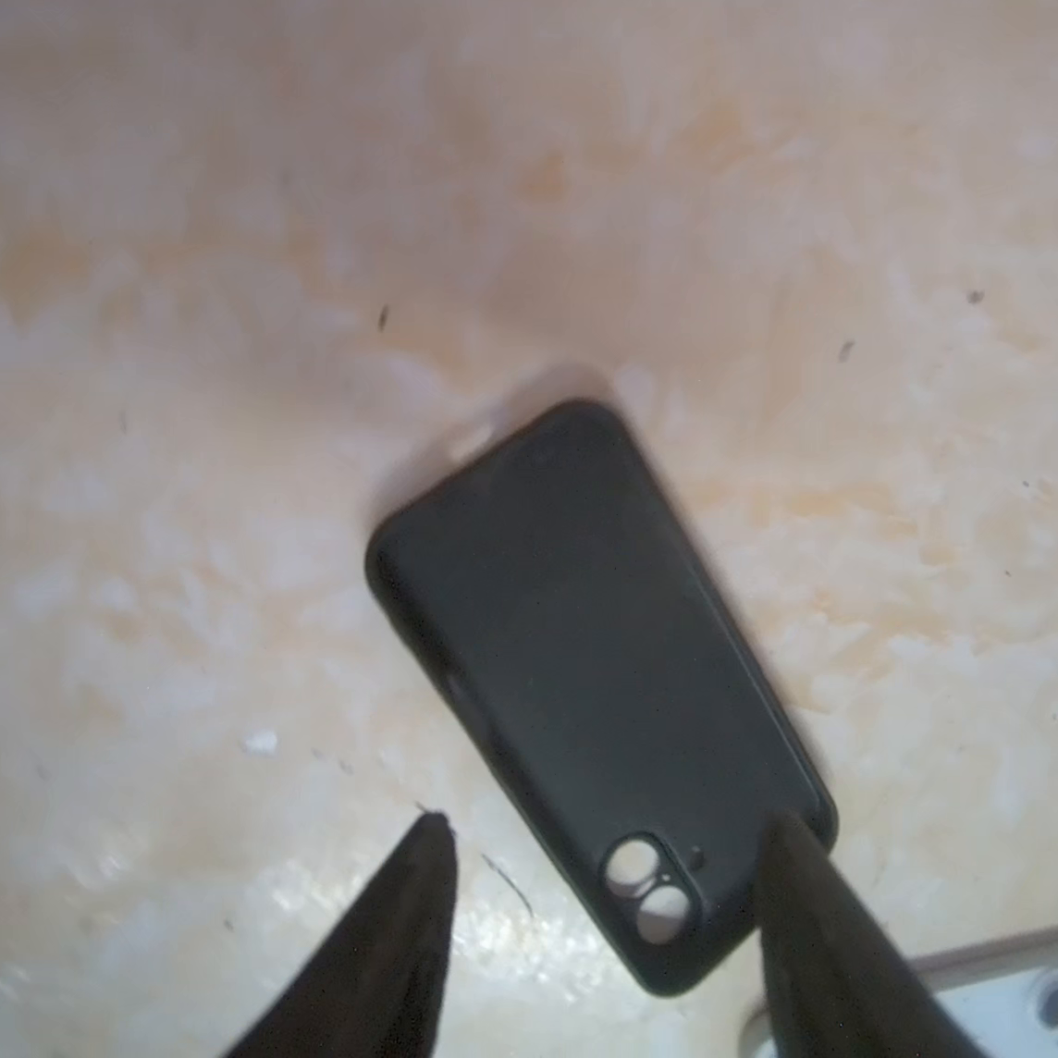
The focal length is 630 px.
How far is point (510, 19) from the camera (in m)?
0.155
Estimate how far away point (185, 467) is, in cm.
14.6
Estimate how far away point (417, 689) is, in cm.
16.3
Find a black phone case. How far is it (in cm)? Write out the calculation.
Position in the image: (597, 658)
Endpoints: (497, 780), (736, 618)
Apparent size = sqrt((736 - 497)**2 + (780 - 618)**2) = 289 px
True size ~ 7.7 cm
Distance from the camera = focal length * true size / apparent size = 630 * 7.7 / 289 = 16.8 cm
